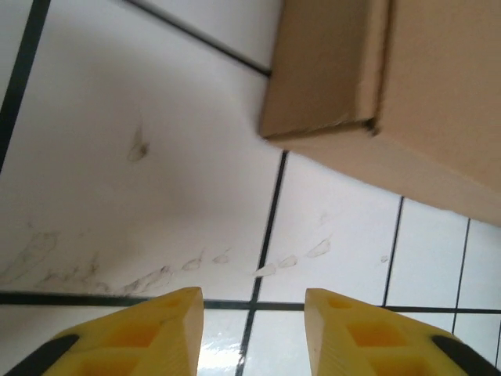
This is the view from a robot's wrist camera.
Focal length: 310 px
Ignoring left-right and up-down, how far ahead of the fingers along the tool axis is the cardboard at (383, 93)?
~0.024 m
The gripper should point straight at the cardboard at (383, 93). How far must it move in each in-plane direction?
right 0.038 m, up 0.058 m
